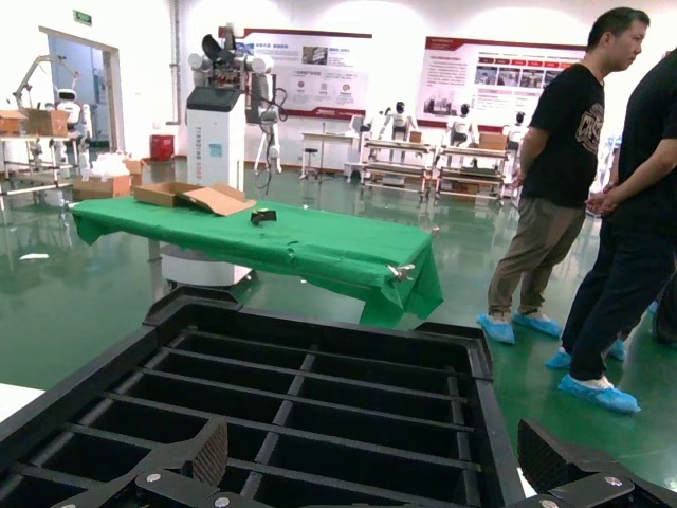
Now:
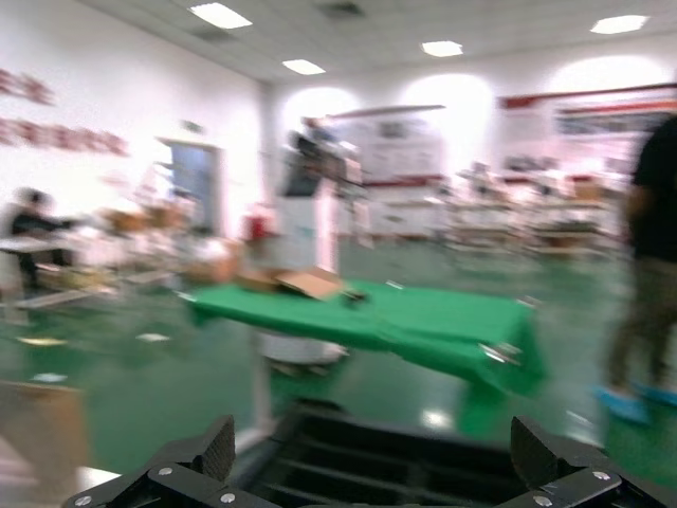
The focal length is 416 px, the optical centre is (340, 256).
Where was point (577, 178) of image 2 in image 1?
[488, 128]
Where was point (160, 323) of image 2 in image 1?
[43, 242]
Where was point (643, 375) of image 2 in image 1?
[522, 305]
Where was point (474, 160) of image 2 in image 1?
[396, 99]
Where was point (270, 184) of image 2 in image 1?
[176, 99]
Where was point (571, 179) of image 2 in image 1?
[483, 128]
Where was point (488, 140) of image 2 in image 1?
[410, 79]
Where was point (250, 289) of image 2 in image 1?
[147, 202]
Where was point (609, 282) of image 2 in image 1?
[505, 228]
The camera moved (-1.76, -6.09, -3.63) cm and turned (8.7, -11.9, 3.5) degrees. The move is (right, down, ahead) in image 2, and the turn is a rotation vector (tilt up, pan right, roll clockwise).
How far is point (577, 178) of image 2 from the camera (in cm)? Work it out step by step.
In image 1: (488, 128)
Lens distortion: small
Without the rotation = (488, 128) rotated by (-8.7, 11.9, -3.5) degrees = (580, 174)
Parallax in y = 174 - 178 = -4 px, too small to triangulate
Depth by eye: about 590.5 cm
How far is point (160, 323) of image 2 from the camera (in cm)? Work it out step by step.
In image 1: (43, 242)
Lens distortion: small
Without the rotation = (43, 242) rotated by (-8.7, 11.9, -3.5) degrees = (158, 317)
Parallax in y = 317 - 323 = -6 px, too small to triangulate
Depth by eye: about 357.5 cm
